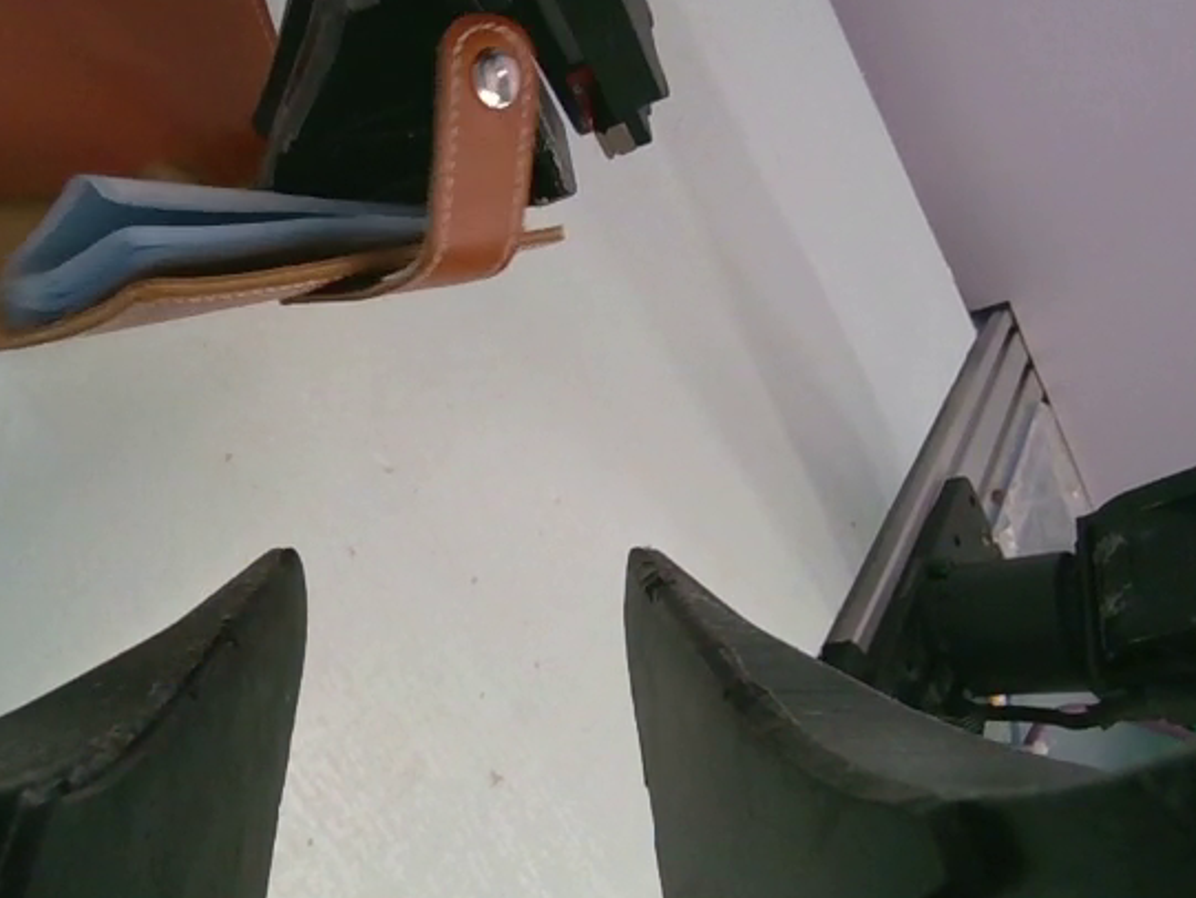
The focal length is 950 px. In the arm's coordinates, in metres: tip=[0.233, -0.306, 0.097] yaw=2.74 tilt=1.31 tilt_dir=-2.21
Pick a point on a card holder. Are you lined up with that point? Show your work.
Card holder: pixel (74, 71)
Spot straight below the gripper: (198, 637)
Error right in the image ≈ -0.047 m
Error up in the image ≈ 0.126 m
Image right, in the arm's axes = (cos(yaw), sin(yaw)) = (cos(2.74), sin(2.74)) = (-0.920, 0.391)
Image up, in the arm's axes = (-sin(yaw), cos(yaw)) = (-0.391, -0.920)
Move = error right · image right + error up · image up = -0.047 · (-0.920, 0.391) + 0.126 · (-0.391, -0.920) = (-0.006, -0.134) m
Target = tip + move = (0.233, -0.306) + (-0.006, -0.134) = (0.227, -0.440) m
Distance to move = √((-0.006)² + (-0.134)²) = 0.134 m
Lined up (within 0.02 m)? 0.134 ≥ 0.02, so no
